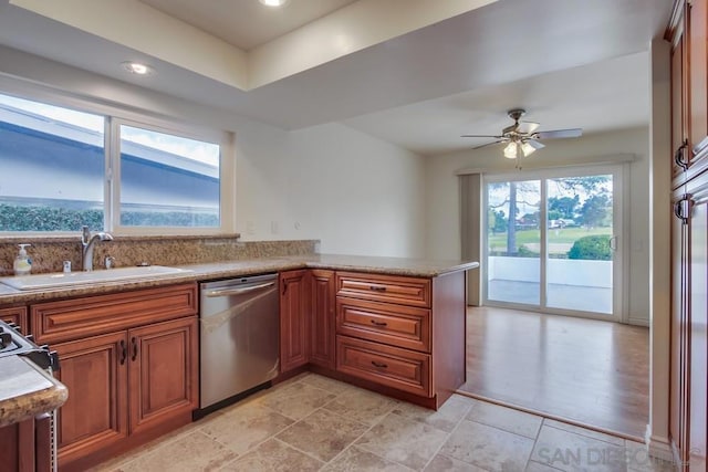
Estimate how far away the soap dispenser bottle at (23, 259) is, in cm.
195.4
